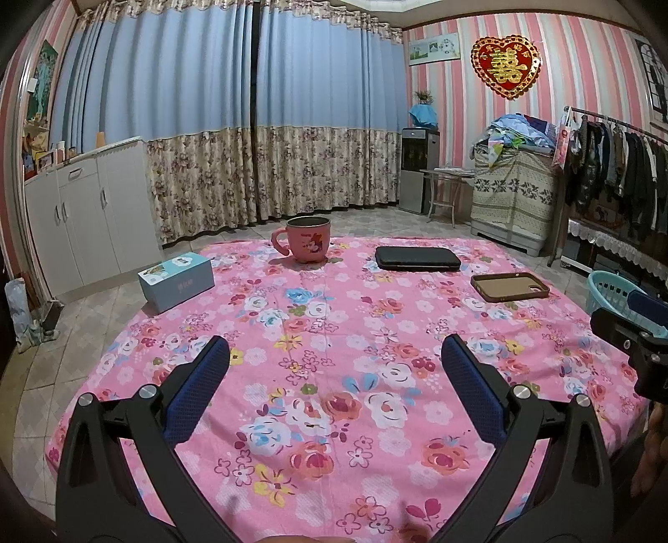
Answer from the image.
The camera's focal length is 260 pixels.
<question>how far away is the surface at 325,120 from the surface at 219,442</question>
<answer>2.77 m</answer>
<question>how far away is the surface at 467,202 from the surface at 144,187</question>
<answer>2.87 m</answer>
<question>how far away is the surface at 330,466 from the surface at 227,193</question>
<answer>2.30 m</answer>
<question>What's the range from the camera to the surface at 467,202?</question>
<answer>2.43 m</answer>
<question>What depth does the camera see the surface at 219,442 at?</question>
<answer>0.15 m</answer>
<question>Which of the two, the surface at 435,466 or the surface at 144,187, is further from the camera?</question>
<answer>the surface at 144,187</answer>
<question>Which is more close to camera, the surface at 330,466 or the surface at 325,120?</question>
<answer>the surface at 330,466</answer>
